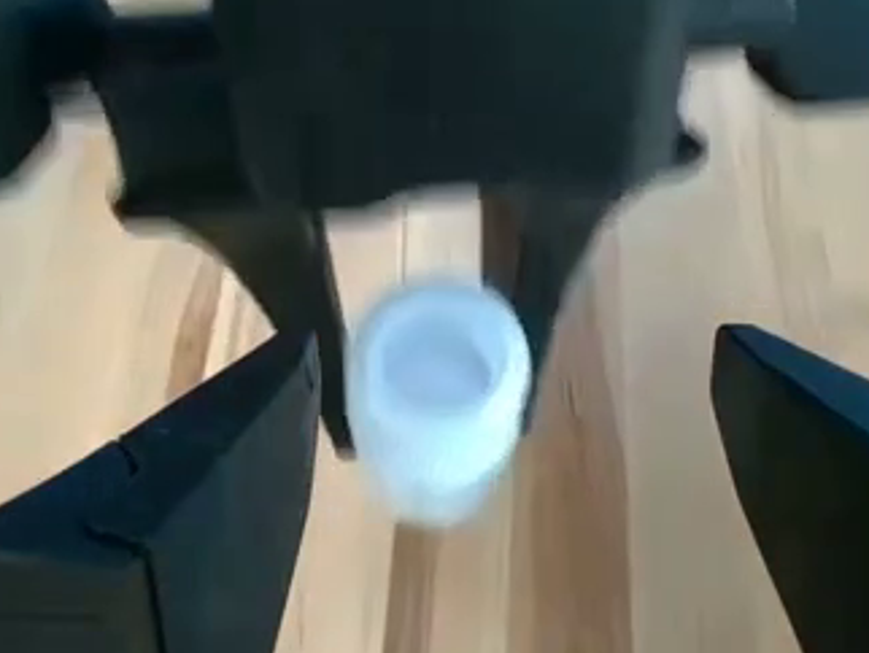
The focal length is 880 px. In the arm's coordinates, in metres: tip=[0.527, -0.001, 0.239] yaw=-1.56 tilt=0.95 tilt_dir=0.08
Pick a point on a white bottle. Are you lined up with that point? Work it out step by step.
White bottle: at (438, 387)
Where the gripper would land if lowered straight down: (543, 640)
Offset right in the image ~ -0.016 m
Offset up in the image ~ 0.013 m
Image right, in the arm's axes = (cos(yaw), sin(yaw)) = (cos(-1.56), sin(-1.56)) = (0.011, -1.000)
Image up, in the arm's axes = (-sin(yaw), cos(yaw)) = (1.000, 0.011)
Move = offset right * image right + offset up * image up = -0.016 * (0.011, -1.000) + 0.013 * (1.000, 0.011) = (0.013, 0.016) m
Target = tip + move = (0.527, -0.001) + (0.013, 0.016) = (0.540, 0.015) m
Distance to move = sqrt(0.013**2 + 0.016**2) = 0.021 m
Lined up (within 0.02 m)? 0.021 >= 0.02, so no
